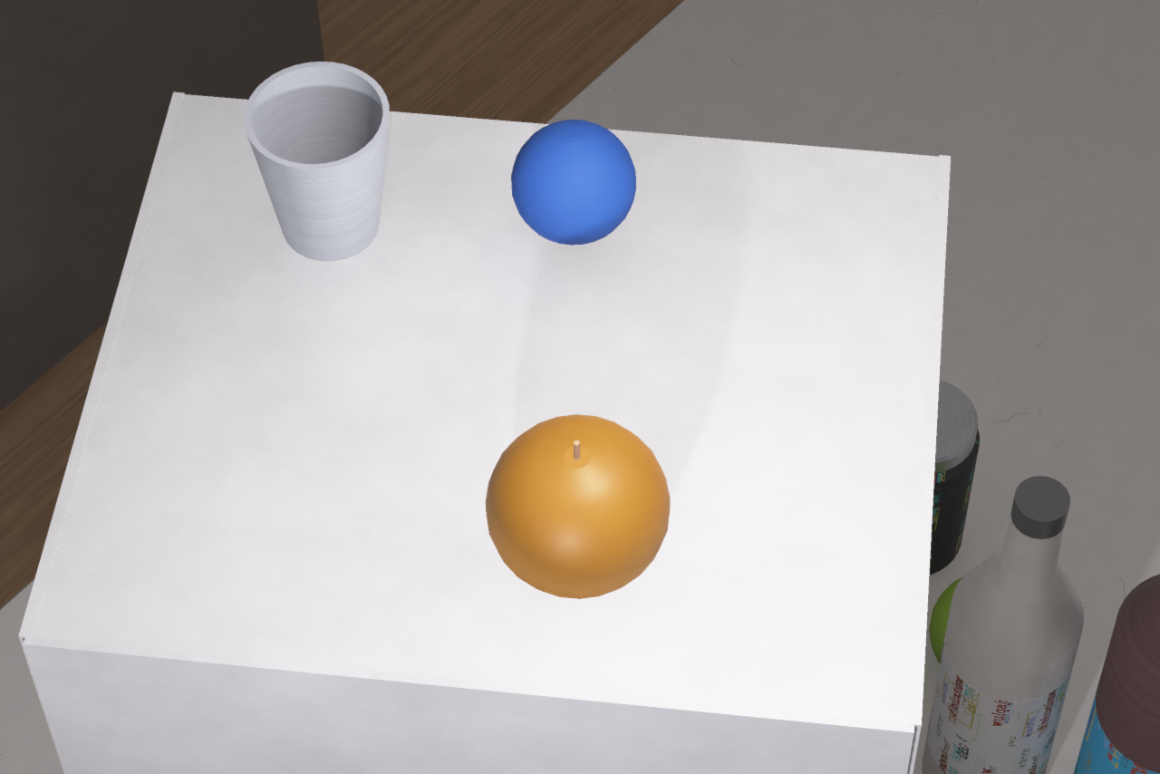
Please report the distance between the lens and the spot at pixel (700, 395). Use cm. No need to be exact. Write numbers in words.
One hundred twenty-two centimetres.
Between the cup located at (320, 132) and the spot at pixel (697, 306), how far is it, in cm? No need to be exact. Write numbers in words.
Nineteen centimetres.
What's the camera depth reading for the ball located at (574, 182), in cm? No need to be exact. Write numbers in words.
One hundred twenty-three centimetres.
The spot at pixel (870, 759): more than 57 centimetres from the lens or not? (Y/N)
Y.
